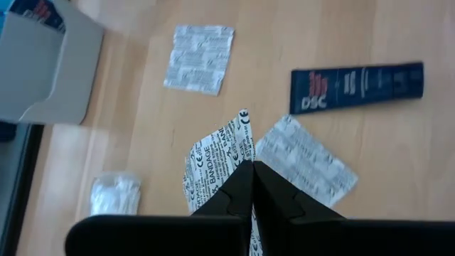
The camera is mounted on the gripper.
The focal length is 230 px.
how wide is the dark tube at (355, 84), more than 2 centimeters? Write 1 for yes and 0 for no. 1
Checking: how far is the printed white bandage packet at (214, 167) from my camera right now? Report lengths in centimeters. Digits only. 13.2
What distance separates the dark tube at (355, 84) from the printed white bandage packet at (214, 167)? Report lengths in centimeters. Digits only. 14.0
